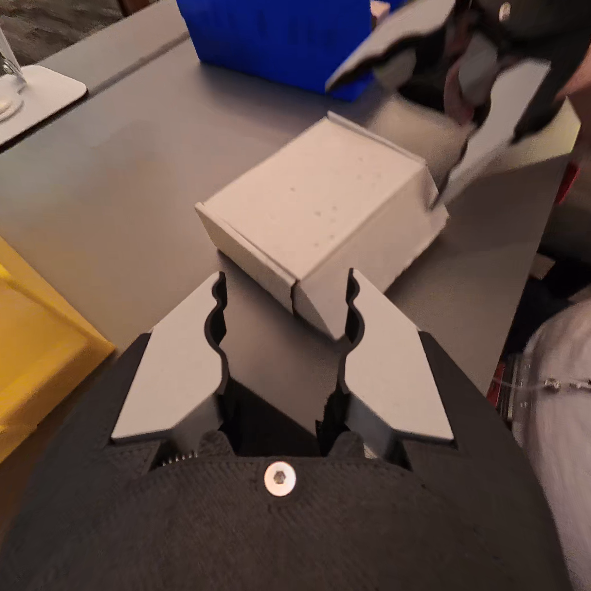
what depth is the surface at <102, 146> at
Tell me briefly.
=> Depth: 322 millimeters.
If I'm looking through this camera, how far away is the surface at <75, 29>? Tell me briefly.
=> That's 2169 millimeters.
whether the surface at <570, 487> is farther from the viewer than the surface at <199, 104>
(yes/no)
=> no
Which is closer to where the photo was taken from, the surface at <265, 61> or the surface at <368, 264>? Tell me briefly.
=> the surface at <368, 264>
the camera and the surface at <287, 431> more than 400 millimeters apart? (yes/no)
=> no
